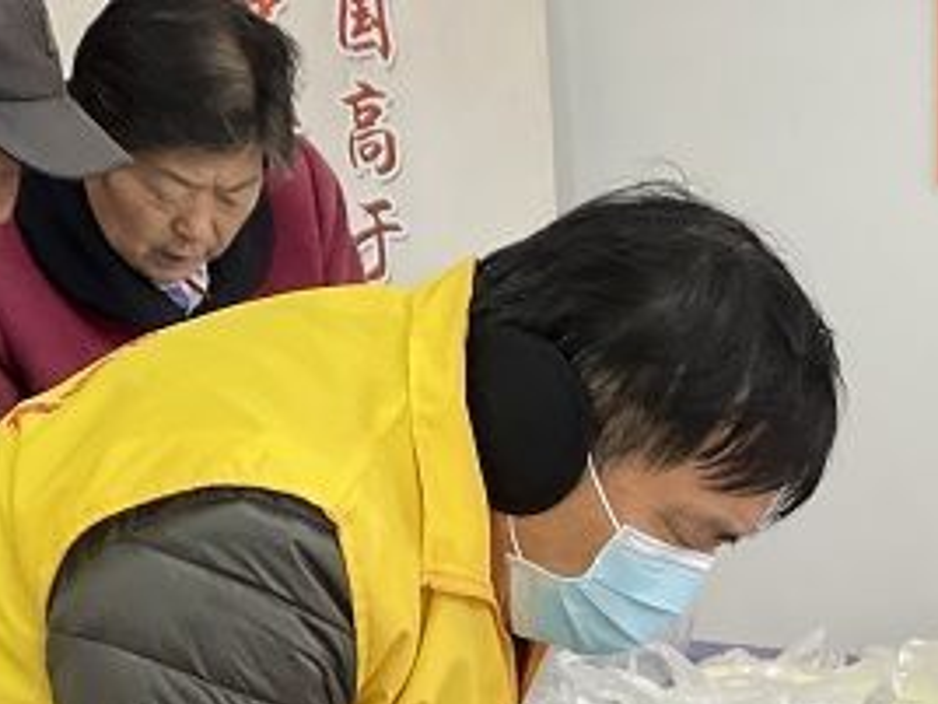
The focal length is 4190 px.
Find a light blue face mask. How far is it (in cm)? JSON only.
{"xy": [607, 590], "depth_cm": 267.1}
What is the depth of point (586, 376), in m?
2.595
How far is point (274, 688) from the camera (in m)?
2.509
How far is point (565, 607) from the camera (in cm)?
268.3
